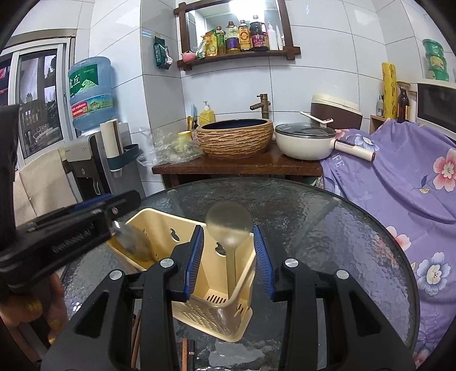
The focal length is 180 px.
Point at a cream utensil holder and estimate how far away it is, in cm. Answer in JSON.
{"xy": [222, 317], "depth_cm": 10.1}
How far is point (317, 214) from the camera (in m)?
0.39
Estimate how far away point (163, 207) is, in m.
0.49
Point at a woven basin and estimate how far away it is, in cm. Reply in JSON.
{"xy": [227, 139], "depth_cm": 71.3}
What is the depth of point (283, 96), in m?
0.94
